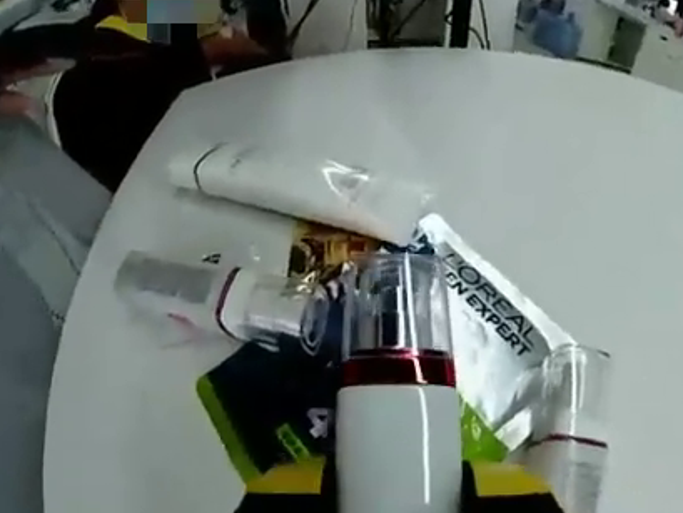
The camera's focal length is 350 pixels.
1. How far back from the white bottle near <394, 508> is the counter near <675, 209> along the optical axis? Answer in inches.
Roughly 4.6 inches
2. How far does the white bottle near <394, 508> sit from the sachet near <498, 318>? Answer in inches.
Roughly 4.2 inches
3. Of the point at <186, 328> and the sachet near <498, 318>, which has the smaller depth?
The sachet near <498, 318>
